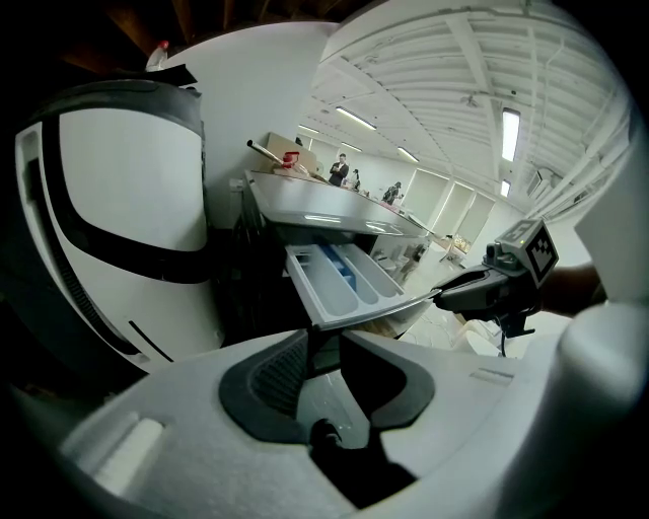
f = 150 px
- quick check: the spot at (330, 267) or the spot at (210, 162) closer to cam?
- The spot at (330, 267).
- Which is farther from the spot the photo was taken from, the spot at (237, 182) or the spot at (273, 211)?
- The spot at (237, 182).
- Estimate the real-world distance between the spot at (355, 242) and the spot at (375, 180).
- Approx. 659.8 centimeters.
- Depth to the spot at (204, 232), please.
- Approx. 37.5 centimeters.
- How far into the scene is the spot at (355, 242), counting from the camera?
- Approx. 29.6 centimeters.
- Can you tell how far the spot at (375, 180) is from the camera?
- Approx. 575.4 centimeters.
